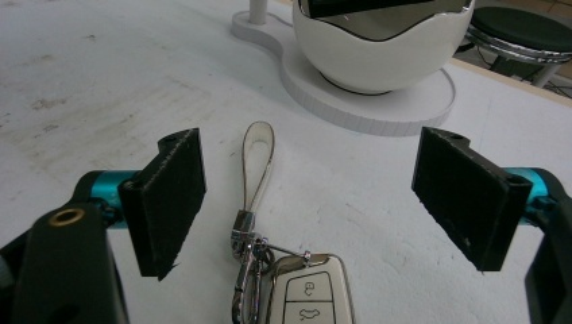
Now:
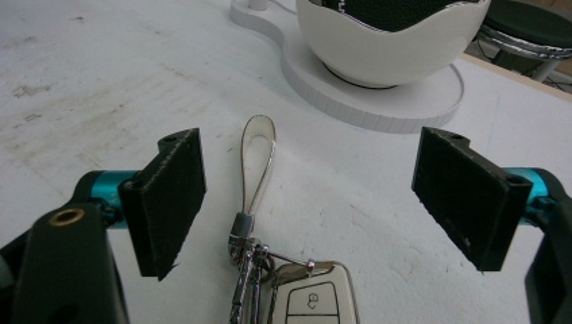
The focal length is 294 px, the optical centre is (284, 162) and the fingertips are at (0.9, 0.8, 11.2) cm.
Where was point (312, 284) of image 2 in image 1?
[309, 273]
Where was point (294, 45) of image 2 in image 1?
[292, 56]
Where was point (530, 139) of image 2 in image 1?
[522, 140]
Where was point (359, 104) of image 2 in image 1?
[354, 109]
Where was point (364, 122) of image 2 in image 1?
[359, 126]
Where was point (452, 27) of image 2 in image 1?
[439, 35]
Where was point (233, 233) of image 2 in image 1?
[235, 228]
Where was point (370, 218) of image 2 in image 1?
[365, 215]
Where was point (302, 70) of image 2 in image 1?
[300, 79]
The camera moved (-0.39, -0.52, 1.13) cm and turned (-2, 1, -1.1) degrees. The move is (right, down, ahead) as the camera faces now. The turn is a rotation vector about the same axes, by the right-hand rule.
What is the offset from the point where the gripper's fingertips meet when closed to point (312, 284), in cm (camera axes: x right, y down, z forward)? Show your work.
Match in image 1: (309, 273)
Lens distortion: small
With the camera's turn undone = (309, 273) rotated by (2, -1, 1.1) degrees = (302, 262)
Shift in y = 262 − 284 = -22 px
Pixels from centre = 262 − 162 = 100 px
Depth = (focal length × move down − pixels from centre × move ahead) / shift = (294 × (-0.52) − 100 × 1.13) / (-22) = (-152.88 − 113) / (-22) = -265.88 / (-22) = 12.1 cm
Right of the camera = (x − centre x) × depth / focal length = (312 − 284) × 12.1 / 294 = 1.2 cm
Down from the camera = (y − centre y) × depth / focal length = (284 − 162) × 12.1 / 294 = 5.0 cm
Offset = (right, down, depth) − fingertips = (1.2, 5.0, 12.1) − (0.9, 0.8, 11.2) = (0.3, 4.2, 0.9) cm
Between the fingers? no
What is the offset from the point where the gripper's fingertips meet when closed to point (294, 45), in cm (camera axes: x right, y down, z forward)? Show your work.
Match in image 1: (292, 56)
Lens distortion: small
With the camera's turn undone = (292, 56) rotated by (2, -1, 1.1) degrees = (289, 44)
Shift in x = 289 − 294 = -5 px, too small to triangulate
Estimated depth ≈ 26.2 cm
Right of the camera = (x − centre x) × depth / focal length = (294 − 284) × 26.2 / 294 = 0.9 cm
Down from the camera = (y − centre y) × depth / focal length = (45 − 162) × 26.2 / 294 = -10.4 cm
Offset = (right, down, depth) − fingertips = (0.9, -10.4, 26.2) − (0.9, 0.8, 11.2) = (0.0, -11.2, 15.0) cm
Between the fingers? no
